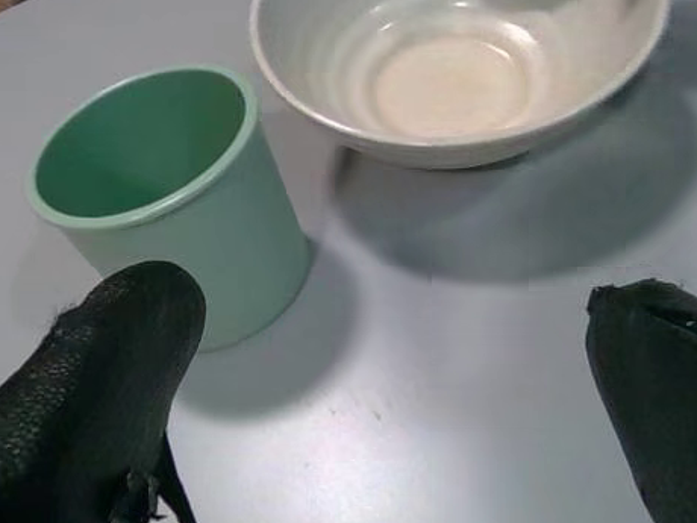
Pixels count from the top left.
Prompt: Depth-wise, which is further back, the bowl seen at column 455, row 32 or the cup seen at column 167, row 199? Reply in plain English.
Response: Looks like the bowl.

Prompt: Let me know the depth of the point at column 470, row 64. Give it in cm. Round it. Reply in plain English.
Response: The depth is 29 centimeters.

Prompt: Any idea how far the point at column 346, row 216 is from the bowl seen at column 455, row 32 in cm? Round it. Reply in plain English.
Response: The distance is about 11 centimeters.

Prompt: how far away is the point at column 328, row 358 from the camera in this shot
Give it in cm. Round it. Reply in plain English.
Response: That's 22 centimeters.

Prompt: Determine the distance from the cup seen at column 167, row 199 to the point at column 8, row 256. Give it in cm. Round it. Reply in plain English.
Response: Best guess: 15 centimeters.

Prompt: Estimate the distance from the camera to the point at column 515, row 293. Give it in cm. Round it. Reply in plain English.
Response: I'd say 22 centimeters.

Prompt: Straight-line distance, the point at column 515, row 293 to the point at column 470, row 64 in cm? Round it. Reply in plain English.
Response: Straight line: 12 centimeters.

